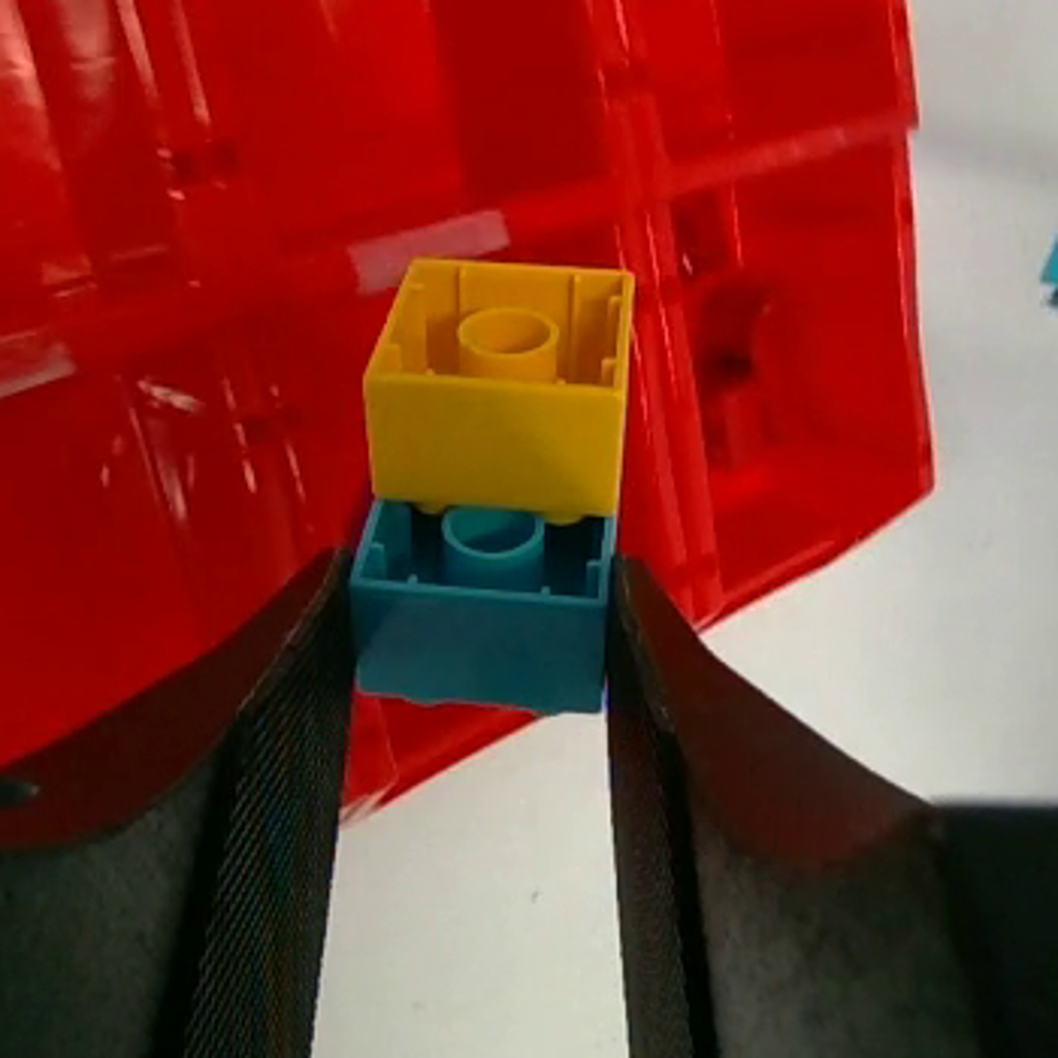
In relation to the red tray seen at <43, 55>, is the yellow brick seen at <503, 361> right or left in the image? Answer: Right.
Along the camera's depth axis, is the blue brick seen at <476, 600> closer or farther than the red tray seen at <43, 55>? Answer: Closer.
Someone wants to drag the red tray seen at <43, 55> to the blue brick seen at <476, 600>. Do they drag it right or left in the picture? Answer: Right.
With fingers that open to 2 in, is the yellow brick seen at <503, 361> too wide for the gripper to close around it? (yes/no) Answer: No.
